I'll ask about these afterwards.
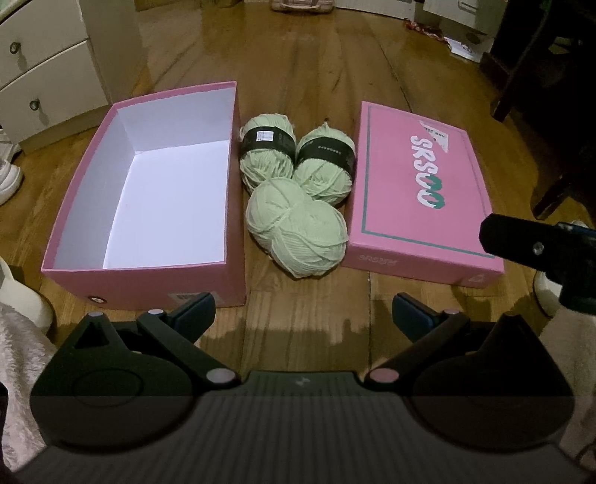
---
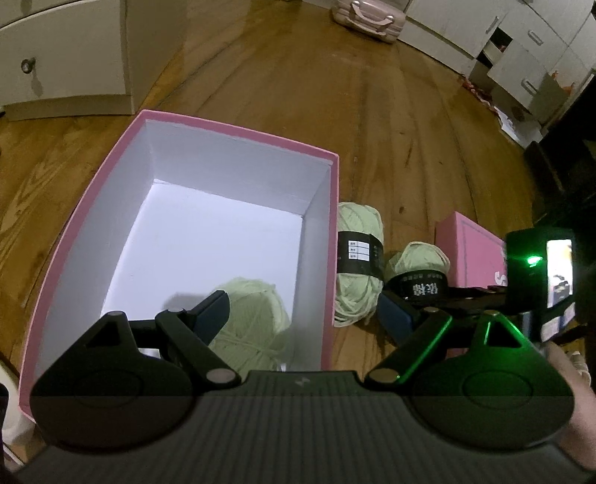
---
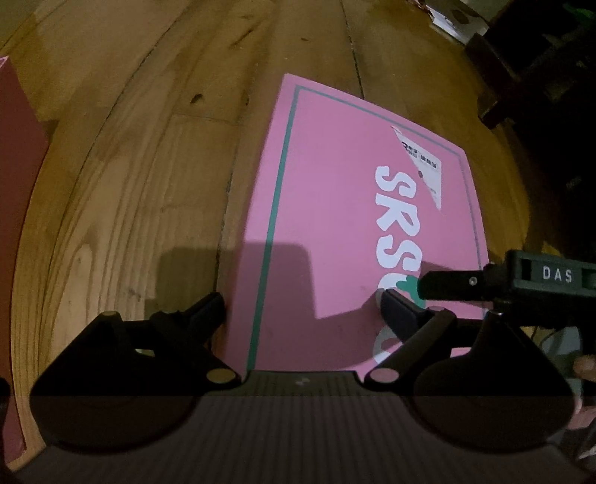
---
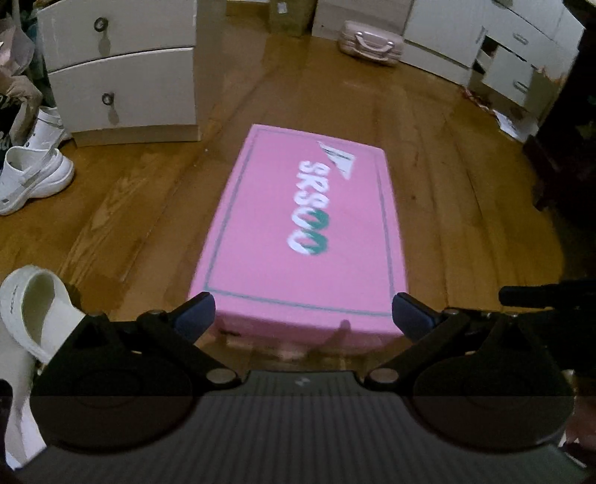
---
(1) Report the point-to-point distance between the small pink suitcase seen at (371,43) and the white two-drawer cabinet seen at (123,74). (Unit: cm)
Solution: 95.4
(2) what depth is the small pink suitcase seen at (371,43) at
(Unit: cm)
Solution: 91.0
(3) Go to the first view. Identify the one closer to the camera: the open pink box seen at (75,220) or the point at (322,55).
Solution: open pink box seen at (75,220)
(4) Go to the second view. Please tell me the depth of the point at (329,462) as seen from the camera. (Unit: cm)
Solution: 3.5
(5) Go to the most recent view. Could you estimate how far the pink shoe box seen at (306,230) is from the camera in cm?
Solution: 28.1
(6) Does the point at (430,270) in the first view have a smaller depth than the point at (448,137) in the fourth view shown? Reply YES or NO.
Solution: YES.
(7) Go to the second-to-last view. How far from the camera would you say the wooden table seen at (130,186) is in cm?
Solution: 17.5
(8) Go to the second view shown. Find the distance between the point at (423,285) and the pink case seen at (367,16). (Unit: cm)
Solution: 95.2
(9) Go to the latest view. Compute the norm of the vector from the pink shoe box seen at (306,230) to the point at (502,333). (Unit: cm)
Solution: 22.3
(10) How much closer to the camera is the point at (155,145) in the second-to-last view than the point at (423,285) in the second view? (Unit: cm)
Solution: 5.2
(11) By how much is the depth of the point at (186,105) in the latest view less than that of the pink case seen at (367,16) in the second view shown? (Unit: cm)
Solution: 31.7
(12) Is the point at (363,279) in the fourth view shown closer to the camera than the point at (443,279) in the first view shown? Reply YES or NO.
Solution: YES.
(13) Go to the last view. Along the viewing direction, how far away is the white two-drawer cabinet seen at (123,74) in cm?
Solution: 34.0
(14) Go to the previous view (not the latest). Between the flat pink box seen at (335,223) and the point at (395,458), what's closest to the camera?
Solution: point at (395,458)
